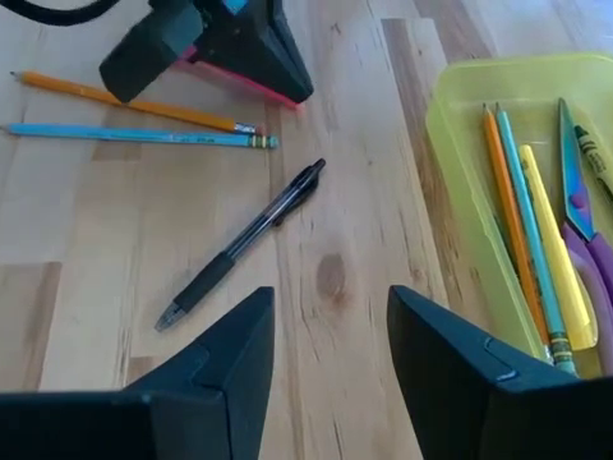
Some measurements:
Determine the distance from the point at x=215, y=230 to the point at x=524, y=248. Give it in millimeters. 181 millimeters or so.
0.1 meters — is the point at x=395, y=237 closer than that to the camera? no
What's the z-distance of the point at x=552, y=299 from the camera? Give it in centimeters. I'd say 22.3 centimeters.
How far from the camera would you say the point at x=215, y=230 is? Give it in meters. 0.248 meters.
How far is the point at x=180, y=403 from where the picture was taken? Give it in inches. 1.7 inches.
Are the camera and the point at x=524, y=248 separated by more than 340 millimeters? no
